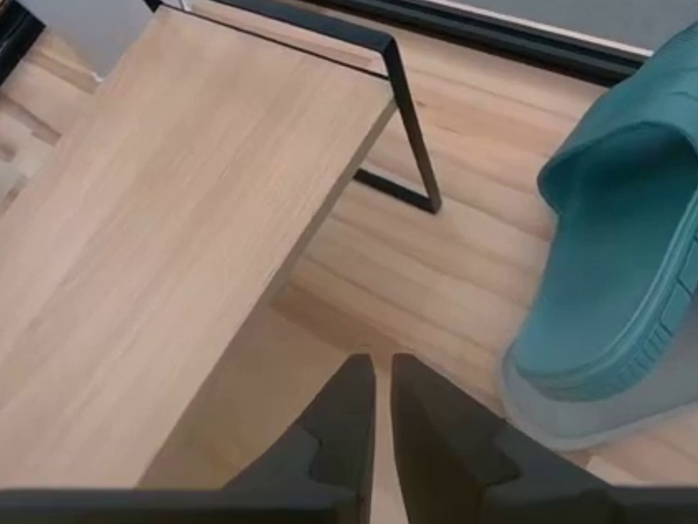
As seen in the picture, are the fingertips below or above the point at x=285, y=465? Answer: above
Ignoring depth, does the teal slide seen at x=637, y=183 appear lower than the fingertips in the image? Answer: no
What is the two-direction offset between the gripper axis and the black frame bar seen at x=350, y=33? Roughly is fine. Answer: 0 centimeters to the left; 8 centimeters up
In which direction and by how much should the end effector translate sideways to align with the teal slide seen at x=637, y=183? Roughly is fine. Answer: 16 centimeters to the right
